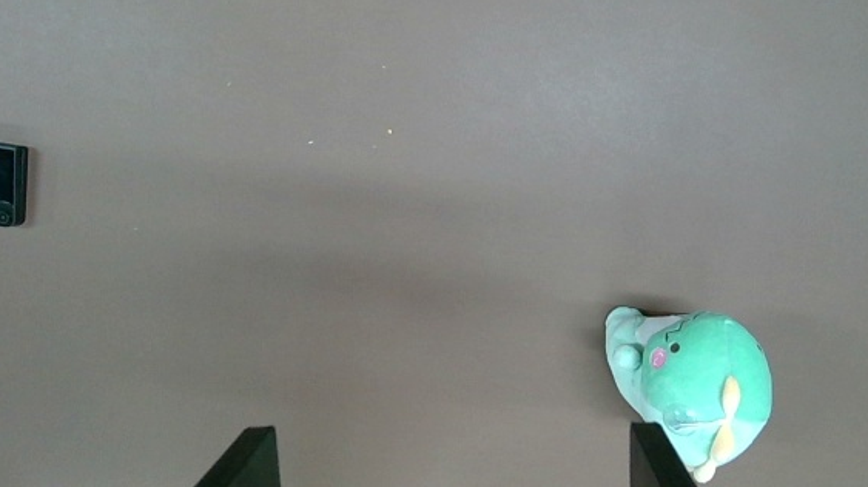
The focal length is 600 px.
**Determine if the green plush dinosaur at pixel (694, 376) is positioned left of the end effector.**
no

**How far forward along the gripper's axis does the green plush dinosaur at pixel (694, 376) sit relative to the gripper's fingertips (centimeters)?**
28.1 cm

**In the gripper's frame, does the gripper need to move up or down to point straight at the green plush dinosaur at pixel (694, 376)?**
down

